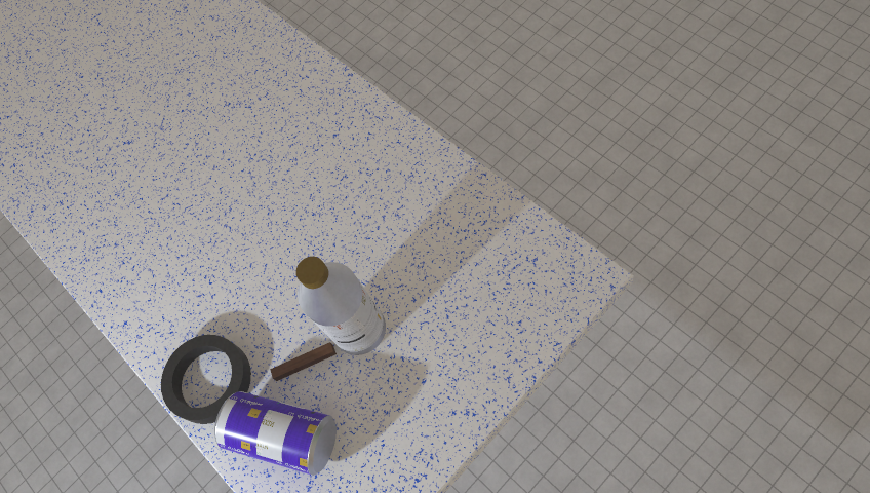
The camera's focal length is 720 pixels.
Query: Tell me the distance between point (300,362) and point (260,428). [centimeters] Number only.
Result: 10.5
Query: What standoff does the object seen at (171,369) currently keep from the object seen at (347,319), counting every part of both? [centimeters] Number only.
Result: 10.9
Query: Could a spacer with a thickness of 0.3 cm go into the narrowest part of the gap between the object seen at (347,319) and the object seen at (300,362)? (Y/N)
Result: Y
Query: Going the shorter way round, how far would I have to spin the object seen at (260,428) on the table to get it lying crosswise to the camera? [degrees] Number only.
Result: 16
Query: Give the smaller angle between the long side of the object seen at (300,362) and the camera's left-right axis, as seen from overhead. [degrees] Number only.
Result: 22
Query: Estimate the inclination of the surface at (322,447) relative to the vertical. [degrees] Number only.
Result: 0
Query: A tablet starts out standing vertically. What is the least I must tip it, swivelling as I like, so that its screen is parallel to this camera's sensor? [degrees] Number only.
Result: 64
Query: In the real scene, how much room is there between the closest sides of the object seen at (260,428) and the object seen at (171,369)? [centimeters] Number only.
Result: 0.8
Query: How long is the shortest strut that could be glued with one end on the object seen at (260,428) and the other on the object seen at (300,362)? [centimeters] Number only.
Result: 3.0
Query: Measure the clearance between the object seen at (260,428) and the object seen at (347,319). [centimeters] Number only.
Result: 8.0
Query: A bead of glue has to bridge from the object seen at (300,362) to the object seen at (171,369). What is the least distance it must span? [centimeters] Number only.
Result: 2.9
